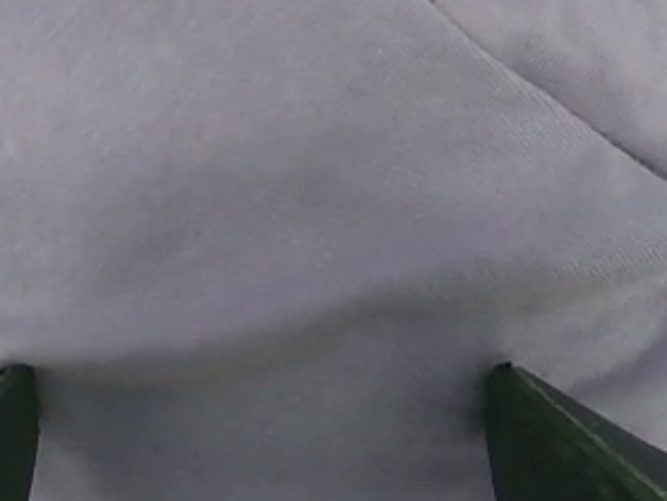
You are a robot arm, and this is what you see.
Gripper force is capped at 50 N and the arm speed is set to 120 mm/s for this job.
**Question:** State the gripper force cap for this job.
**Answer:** 50 N

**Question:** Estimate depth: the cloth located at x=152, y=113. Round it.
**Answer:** 5 inches.

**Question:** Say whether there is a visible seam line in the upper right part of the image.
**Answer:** Yes, a seam line runs diagonally through the upper right.

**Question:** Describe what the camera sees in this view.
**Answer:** A light grey, softly wrinkled piece of fabric fills almost the whole view, with a seam running diagonally across the upper right. Two dark, greenish-black gripper fingers poke in at the lower left and lower right. A broad, shadowed fold crosses the fabric above the fingertips.

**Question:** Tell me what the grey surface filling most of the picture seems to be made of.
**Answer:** It seems to be made of soft woven or knitted fabric.

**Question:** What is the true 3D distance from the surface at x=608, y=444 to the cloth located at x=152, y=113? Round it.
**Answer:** 3 inches.

